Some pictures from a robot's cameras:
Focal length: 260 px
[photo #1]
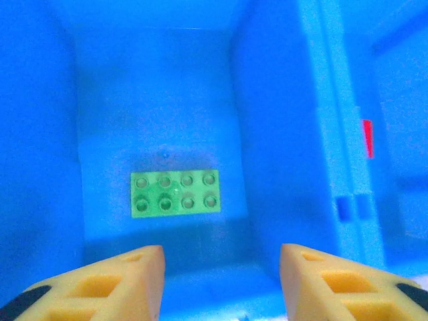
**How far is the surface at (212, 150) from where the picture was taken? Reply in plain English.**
The camera is 21.7 centimetres from the surface at (212, 150).

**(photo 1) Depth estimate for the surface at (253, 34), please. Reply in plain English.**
About 18.3 centimetres.

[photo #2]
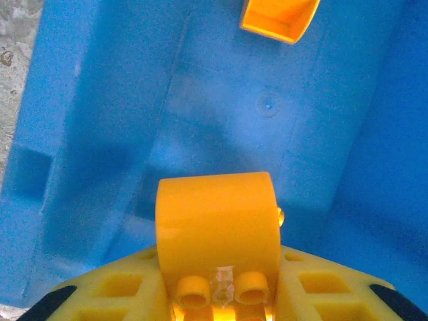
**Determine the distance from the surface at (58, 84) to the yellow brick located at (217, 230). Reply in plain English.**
Around 5.0 centimetres, point to point.

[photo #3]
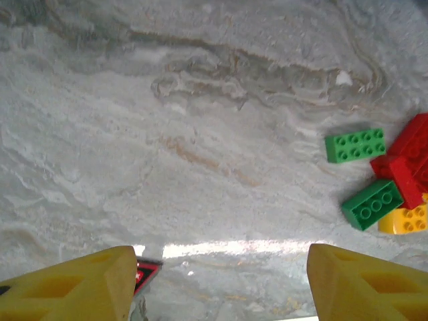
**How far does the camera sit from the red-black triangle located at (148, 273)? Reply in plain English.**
It's about 28.6 centimetres away.

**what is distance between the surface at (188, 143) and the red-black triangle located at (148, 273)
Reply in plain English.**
It's about 15.0 centimetres.

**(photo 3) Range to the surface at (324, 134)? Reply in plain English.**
The camera is 31.4 centimetres from the surface at (324, 134).

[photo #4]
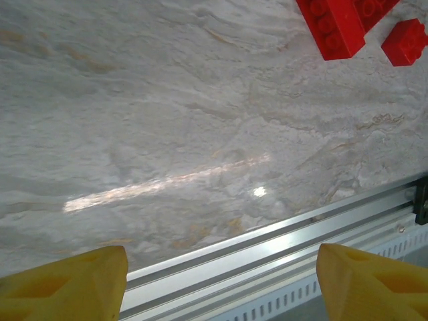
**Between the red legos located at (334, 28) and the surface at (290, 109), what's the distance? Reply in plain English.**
It's about 7.5 centimetres.

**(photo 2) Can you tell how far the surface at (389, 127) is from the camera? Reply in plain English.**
I'd estimate 14.7 centimetres.

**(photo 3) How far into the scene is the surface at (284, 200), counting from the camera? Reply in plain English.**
Close to 31.1 centimetres.

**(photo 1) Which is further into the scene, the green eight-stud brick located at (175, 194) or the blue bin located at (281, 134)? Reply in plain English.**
Probably the green eight-stud brick.

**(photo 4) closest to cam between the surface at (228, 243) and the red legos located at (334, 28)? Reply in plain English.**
Pretty sure it's the red legos located at (334, 28).

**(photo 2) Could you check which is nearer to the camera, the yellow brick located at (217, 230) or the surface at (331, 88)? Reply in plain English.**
The yellow brick located at (217, 230).

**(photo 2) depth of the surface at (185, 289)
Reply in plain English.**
Around 6.8 centimetres.

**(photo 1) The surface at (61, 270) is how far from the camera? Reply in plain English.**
14.6 centimetres or so.

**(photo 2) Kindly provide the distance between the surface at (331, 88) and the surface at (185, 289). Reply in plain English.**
The distance is about 15.3 centimetres.

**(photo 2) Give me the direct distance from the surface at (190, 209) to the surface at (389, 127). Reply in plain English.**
roughly 13.4 centimetres

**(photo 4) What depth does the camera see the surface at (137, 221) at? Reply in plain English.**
The camera is 22.1 centimetres from the surface at (137, 221).

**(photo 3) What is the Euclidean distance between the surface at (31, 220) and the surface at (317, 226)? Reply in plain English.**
Estimated: 32.2 centimetres.

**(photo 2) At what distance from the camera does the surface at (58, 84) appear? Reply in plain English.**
5.5 centimetres or so.

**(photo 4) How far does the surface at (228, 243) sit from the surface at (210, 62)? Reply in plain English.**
Looks like 17.1 centimetres.

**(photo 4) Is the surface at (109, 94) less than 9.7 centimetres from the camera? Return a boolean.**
False

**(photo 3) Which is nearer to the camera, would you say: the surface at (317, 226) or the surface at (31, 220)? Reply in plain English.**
Should be the surface at (31, 220).

